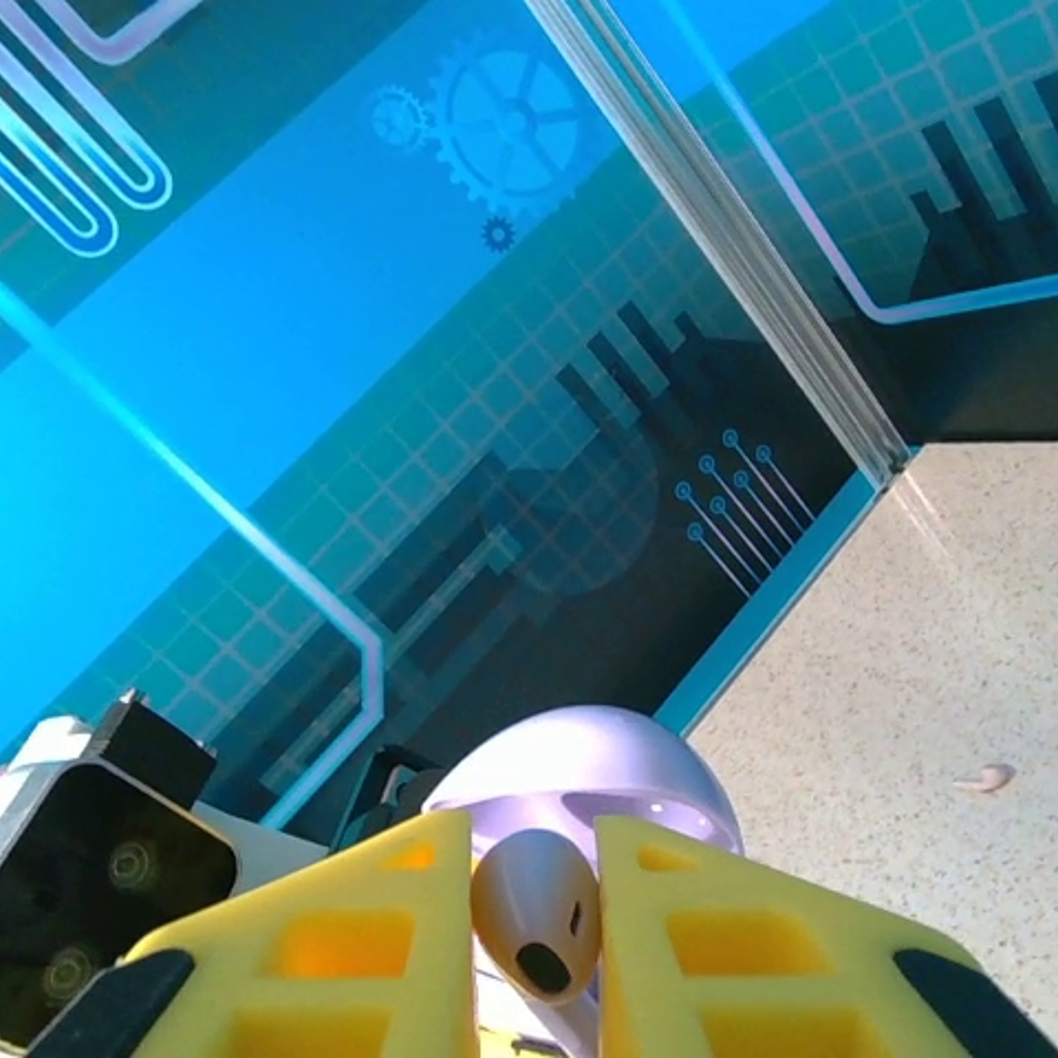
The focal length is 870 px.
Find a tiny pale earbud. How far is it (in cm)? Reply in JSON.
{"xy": [534, 898], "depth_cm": 8.4}
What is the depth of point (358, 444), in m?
0.72
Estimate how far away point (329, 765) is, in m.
0.74
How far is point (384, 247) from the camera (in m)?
0.71
